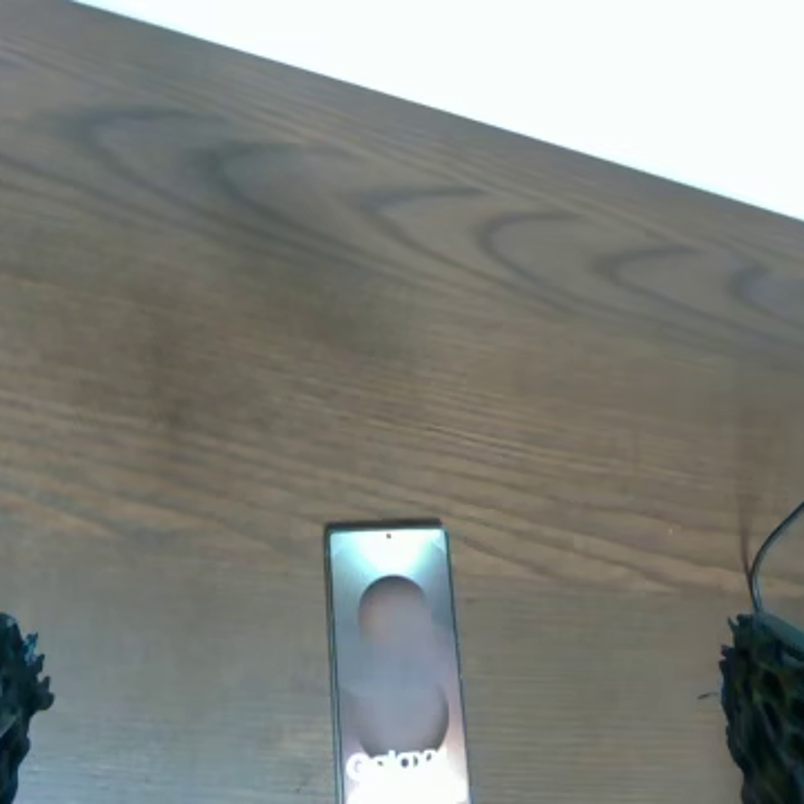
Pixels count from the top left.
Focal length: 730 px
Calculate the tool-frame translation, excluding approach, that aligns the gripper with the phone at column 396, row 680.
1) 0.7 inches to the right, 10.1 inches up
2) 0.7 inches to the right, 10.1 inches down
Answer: 2) 0.7 inches to the right, 10.1 inches down
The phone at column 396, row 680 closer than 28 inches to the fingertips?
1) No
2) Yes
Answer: 2) Yes
